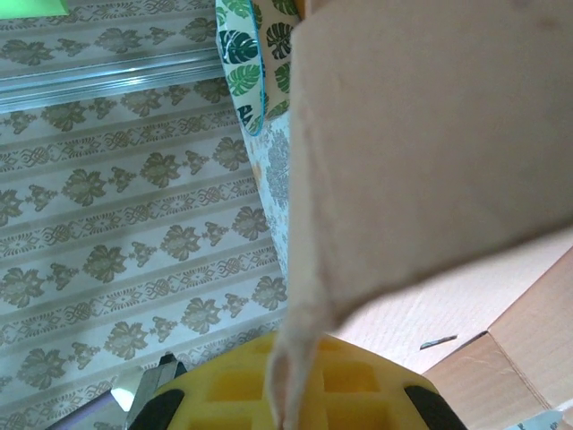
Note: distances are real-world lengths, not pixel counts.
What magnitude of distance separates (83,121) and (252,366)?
694 millimetres

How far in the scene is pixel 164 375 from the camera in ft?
0.661

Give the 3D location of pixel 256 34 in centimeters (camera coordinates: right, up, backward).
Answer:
(-2.0, 10.9, -21.1)

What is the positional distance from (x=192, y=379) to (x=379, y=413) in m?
0.035

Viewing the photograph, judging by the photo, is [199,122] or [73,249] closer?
[73,249]

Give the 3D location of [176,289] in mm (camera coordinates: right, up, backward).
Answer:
(-207, -138, -643)

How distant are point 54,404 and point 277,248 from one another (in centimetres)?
45.7

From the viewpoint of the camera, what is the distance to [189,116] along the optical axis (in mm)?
675

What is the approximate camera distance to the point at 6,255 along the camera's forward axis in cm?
58.2

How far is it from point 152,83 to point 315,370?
69.7 centimetres

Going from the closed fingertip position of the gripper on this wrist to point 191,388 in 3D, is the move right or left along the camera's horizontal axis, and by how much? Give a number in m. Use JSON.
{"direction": "left", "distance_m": 0.019}

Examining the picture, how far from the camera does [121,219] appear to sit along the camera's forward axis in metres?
0.630

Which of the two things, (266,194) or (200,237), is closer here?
(266,194)

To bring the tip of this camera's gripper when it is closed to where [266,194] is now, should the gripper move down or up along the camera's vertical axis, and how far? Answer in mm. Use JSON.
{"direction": "up", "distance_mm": 67}

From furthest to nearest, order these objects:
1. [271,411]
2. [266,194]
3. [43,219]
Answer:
1. [43,219]
2. [266,194]
3. [271,411]

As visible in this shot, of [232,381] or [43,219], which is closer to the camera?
[232,381]

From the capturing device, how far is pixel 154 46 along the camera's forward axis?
60.4cm

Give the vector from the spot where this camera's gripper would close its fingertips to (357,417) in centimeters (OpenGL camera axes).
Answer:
(1.0, 0.1, 3.4)

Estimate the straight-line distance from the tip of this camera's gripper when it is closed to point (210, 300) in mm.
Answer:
594

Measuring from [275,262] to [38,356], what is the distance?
0.433 metres

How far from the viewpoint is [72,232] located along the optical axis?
0.609m

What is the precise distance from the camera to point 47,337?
58.6 centimetres

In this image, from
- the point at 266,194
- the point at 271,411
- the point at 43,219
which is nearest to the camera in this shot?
the point at 271,411

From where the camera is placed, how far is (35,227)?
23.46 inches

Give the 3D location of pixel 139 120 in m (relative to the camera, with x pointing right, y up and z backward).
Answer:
(-0.281, 0.176, -0.651)

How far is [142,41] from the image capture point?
58.2cm

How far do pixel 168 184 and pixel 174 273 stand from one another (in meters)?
0.167
